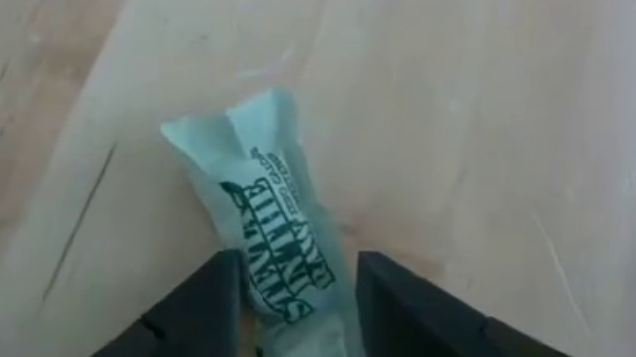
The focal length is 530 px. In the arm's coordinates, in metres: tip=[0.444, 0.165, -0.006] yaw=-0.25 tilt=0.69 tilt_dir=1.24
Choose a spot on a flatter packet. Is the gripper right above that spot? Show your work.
Flatter packet: at (238, 145)
Spot straight below the gripper: (310, 279)
Gap right in the image ≈ -0.015 m
Gap up in the image ≈ 0.023 m
Image right, in the arm's axes = (cos(yaw), sin(yaw)) = (cos(-0.25), sin(-0.25)) = (0.969, -0.247)
Image up, in the arm's axes = (-sin(yaw), cos(yaw)) = (0.247, 0.969)
Move = gap right × image right + gap up × image up = -0.015 × (0.969, -0.247) + 0.023 × (0.247, 0.969) = (-0.009, 0.026) m
Goal = tip + move = (0.444, 0.165) + (-0.009, 0.026) = (0.435, 0.191) m
Distance to move = √((-0.009)² + 0.026²) = 0.028 m
Lined up (within 0.02 m)? 0.028 ≥ 0.02, so no
